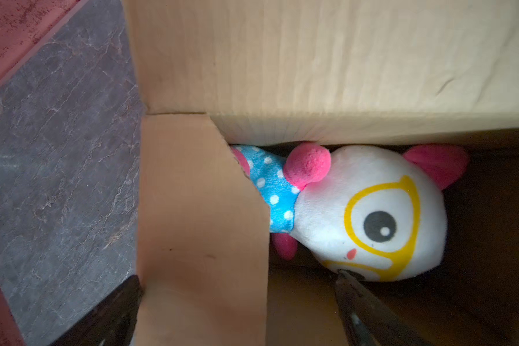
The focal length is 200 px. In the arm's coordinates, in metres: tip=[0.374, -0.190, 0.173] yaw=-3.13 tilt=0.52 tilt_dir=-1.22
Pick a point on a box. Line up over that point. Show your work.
Box: pixel (390, 73)
Spot straight below the gripper: (236, 286)
Offset right in the image ≈ 0.061 m
Offset up in the image ≈ 0.084 m
Image right, in the arm's axes = (cos(yaw), sin(yaw)) = (cos(-3.13), sin(-3.13)) = (-1.000, -0.012)
Image up, in the arm's axes = (-sin(yaw), cos(yaw)) = (0.012, -1.000)
Move = offset right × image right + offset up × image up = 0.061 × (-1.000, -0.012) + 0.084 × (0.012, -1.000) = (-0.060, -0.085) m
New position = tip + move = (0.374, -0.190) + (-0.060, -0.085) = (0.314, -0.275) m
Length of the move = √((-0.060)² + (-0.085)²) = 0.104 m
Lined up before moving (within 0.02 m)? 0.104 ≥ 0.02, so no
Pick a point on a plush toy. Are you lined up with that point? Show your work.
Plush toy: pixel (355, 201)
Spot straight below the gripper: (236, 286)
Offset right in the image ≈ 0.075 m
Offset up in the image ≈ 0.032 m
Image right, in the arm's axes = (cos(yaw), sin(yaw)) = (cos(-3.13), sin(-3.13)) = (-1.000, -0.012)
Image up, in the arm's axes = (-sin(yaw), cos(yaw)) = (0.012, -1.000)
Move = offset right × image right + offset up × image up = 0.075 × (-1.000, -0.012) + 0.032 × (0.012, -1.000) = (-0.075, -0.033) m
New position = tip + move = (0.374, -0.190) + (-0.075, -0.033) = (0.299, -0.223) m
Length of the move = √((-0.075)² + (-0.033)²) = 0.082 m
Lined up (within 0.02 m)? 0.082 ≥ 0.02, so no
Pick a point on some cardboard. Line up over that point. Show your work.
Cardboard: pixel (202, 208)
Spot straight below the gripper: (236, 286)
Offset right in the image ≈ -0.013 m
Offset up in the image ≈ 0.036 m
Image right, in the arm's axes = (cos(yaw), sin(yaw)) = (cos(-3.13), sin(-3.13)) = (-1.000, -0.012)
Image up, in the arm's axes = (-sin(yaw), cos(yaw)) = (0.012, -1.000)
Move = offset right × image right + offset up × image up = -0.013 × (-1.000, -0.012) + 0.036 × (0.012, -1.000) = (0.013, -0.036) m
New position = tip + move = (0.374, -0.190) + (0.013, -0.036) = (0.387, -0.226) m
Length of the move = √(0.013² + (-0.036)²) = 0.038 m
Lined up before moving (within 0.02 m)? 0.038 ≥ 0.02, so no
